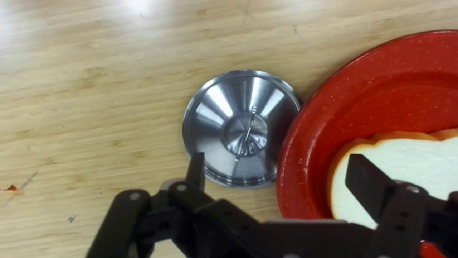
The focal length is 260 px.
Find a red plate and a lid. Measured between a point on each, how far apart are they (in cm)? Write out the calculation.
Red plate: pixel (375, 96), depth ≈ 24.9 cm
Lid: pixel (242, 129), depth ≈ 25.5 cm
Offset across the image ≈ 13.0 cm
Depth offset = 25.5 − 24.9 = 0.6 cm
Distance = √(offset across the image² + depth offset²) = √(13.0² + 0.6²) = 13.0 cm
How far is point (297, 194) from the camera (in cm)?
26.9
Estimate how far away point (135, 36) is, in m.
0.23
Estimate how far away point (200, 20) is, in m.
0.22
